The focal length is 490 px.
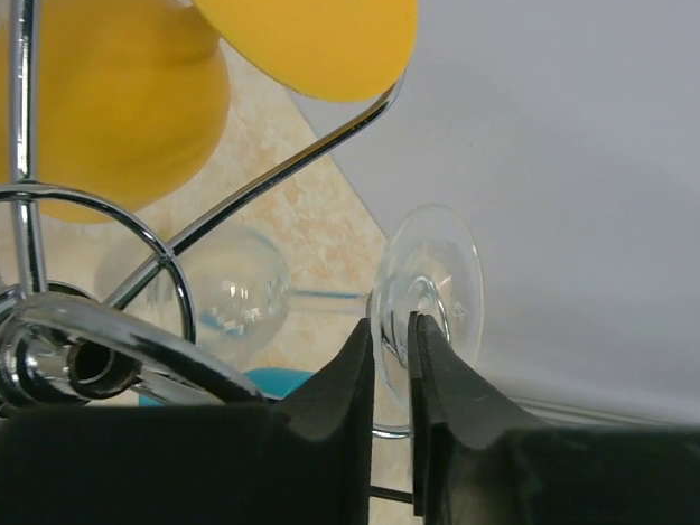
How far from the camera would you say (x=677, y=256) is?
1.670 feet

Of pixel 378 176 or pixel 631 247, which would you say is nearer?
pixel 631 247

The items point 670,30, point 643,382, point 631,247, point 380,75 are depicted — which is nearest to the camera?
point 380,75

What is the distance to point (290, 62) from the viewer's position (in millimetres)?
102

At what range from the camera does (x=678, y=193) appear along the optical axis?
1.459ft

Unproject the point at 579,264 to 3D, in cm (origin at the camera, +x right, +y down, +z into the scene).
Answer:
(29.1, 0.3, 58.8)

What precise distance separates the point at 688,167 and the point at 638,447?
0.50m

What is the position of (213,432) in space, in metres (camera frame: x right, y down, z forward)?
(-0.009, 0.012, 0.034)

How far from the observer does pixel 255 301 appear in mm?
524

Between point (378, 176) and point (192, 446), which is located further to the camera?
point (378, 176)

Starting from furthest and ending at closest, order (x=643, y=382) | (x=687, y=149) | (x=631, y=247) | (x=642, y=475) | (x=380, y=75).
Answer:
(x=643, y=382) > (x=631, y=247) > (x=687, y=149) > (x=380, y=75) > (x=642, y=475)

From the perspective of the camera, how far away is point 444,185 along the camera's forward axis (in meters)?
0.58

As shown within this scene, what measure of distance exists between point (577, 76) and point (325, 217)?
32.8cm

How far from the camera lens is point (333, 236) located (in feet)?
2.05

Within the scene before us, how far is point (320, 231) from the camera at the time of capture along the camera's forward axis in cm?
60.8

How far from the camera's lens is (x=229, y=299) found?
19.65 inches

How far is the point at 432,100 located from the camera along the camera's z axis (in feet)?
1.59

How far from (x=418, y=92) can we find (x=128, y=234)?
30.1 centimetres

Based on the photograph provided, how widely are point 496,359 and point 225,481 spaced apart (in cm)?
92.6

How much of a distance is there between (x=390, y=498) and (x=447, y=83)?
0.50 meters

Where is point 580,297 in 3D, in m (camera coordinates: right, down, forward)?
(0.318, 0.048, 0.639)

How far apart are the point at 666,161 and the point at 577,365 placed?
460mm
